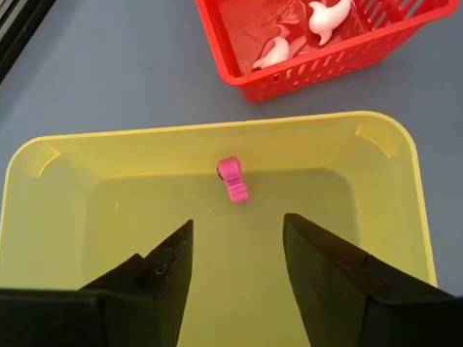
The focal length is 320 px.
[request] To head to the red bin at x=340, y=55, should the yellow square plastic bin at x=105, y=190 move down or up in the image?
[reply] up
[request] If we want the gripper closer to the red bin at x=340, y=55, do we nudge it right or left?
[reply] right
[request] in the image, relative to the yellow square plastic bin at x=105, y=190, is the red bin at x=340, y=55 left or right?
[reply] right
